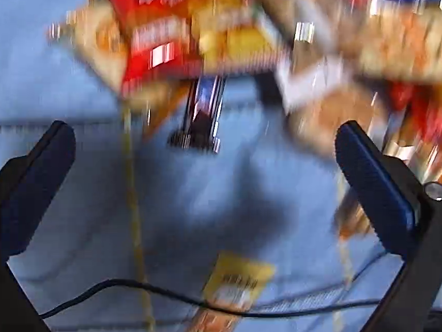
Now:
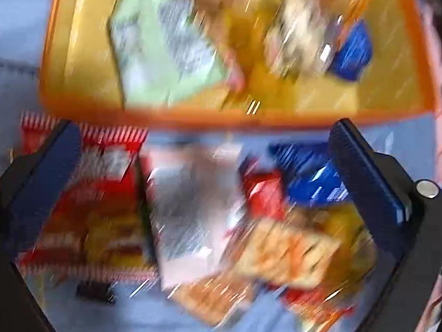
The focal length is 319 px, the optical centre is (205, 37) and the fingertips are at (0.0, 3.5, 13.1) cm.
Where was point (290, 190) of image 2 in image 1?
out of view
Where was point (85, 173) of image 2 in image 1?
out of view
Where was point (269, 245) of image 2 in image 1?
[386, 31]
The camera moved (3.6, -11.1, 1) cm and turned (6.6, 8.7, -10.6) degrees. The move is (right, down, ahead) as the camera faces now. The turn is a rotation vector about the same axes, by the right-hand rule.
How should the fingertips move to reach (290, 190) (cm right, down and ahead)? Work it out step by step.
In image 1: out of view, so can't triangulate
Depth by eye ≈ 22.2 cm
Right of the camera ≈ 6.6 cm
Down from the camera ≈ 12.0 cm
Offset = (right, down, depth) − fingertips = (6.6, 12.0, 22.2) − (0.0, 3.5, 13.1) = (6.6, 8.5, 9.1) cm
Between the fingers? no
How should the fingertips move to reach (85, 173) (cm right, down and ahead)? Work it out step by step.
In image 1: out of view, so can't triangulate
Depth by eye ≈ 18.4 cm
Right of the camera ≈ -7.9 cm
Down from the camera ≈ 8.9 cm
Offset = (right, down, depth) − fingertips = (-7.9, 8.9, 18.4) − (0.0, 3.5, 13.1) = (-7.9, 5.4, 5.3) cm
Between the fingers? no
